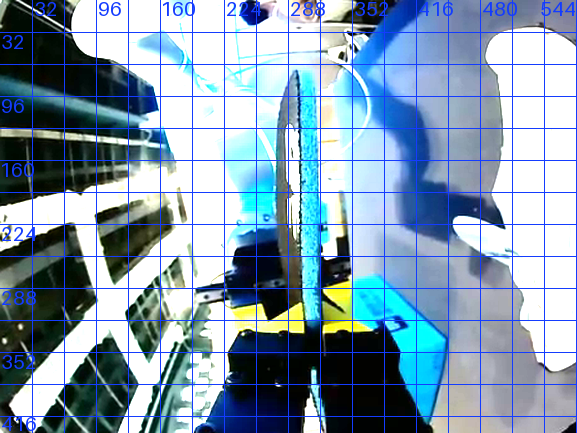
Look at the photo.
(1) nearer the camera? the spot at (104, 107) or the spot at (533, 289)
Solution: The spot at (533, 289).
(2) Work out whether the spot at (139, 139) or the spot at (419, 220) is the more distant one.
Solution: The spot at (139, 139).
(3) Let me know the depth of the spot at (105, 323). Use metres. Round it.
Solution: 3.8 m.
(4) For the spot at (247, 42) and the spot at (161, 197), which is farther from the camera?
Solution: The spot at (161, 197).
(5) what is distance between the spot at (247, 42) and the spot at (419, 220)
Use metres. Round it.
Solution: 1.8 m.
